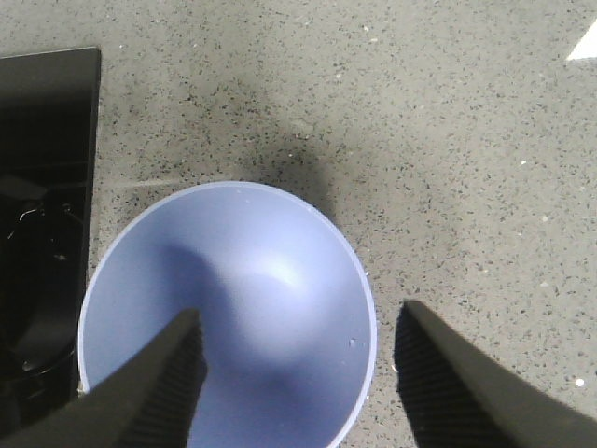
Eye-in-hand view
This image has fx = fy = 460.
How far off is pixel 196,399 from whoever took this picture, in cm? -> Approx. 10.6 cm
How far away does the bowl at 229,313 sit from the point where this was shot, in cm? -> Approx. 29.0 cm
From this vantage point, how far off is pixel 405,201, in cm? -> Approx. 30.0 cm
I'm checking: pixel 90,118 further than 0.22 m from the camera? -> Yes
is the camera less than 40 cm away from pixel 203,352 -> Yes
